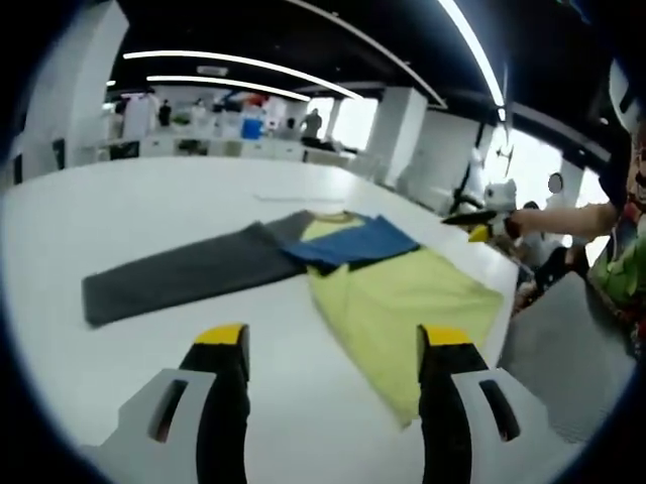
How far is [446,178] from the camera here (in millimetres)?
4205

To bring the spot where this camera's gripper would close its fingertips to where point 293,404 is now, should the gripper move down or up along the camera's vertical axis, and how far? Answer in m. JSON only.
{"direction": "down", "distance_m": 0.084}

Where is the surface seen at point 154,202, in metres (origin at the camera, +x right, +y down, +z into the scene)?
(-0.401, -0.082, 0.362)

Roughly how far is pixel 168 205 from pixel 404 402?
0.529 meters

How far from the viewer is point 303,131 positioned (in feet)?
14.159

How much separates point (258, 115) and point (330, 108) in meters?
2.089

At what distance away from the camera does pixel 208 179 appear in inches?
22.49

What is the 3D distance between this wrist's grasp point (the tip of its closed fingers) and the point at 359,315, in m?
0.135

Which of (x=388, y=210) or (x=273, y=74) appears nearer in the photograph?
(x=388, y=210)

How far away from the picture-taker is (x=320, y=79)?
4310 millimetres

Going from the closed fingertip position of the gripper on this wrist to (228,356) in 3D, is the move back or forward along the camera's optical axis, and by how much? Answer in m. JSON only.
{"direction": "back", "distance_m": 0.050}

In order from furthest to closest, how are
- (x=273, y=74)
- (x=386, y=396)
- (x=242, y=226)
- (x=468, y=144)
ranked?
(x=273, y=74) > (x=468, y=144) > (x=242, y=226) > (x=386, y=396)

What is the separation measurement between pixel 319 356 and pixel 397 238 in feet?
1.200

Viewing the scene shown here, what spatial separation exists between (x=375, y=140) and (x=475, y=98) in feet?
8.143

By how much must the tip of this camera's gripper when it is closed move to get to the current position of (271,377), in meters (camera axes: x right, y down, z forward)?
(-0.049, 0.069, 0.026)

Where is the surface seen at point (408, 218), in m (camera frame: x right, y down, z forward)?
(0.266, -0.069, 0.708)

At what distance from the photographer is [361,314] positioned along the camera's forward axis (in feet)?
0.818

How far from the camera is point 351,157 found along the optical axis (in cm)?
295.6

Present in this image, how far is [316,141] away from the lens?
9.645 ft

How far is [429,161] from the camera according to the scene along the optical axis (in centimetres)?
444.2

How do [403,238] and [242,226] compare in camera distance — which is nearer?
[242,226]

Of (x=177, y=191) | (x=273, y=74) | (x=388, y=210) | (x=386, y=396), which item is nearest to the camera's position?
(x=386, y=396)

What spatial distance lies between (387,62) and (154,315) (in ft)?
14.875

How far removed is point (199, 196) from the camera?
45.0cm

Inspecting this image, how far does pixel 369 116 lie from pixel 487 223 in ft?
17.785

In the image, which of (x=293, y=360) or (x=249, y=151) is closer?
(x=293, y=360)

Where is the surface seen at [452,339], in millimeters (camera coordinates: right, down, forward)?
(62, 51, 87)
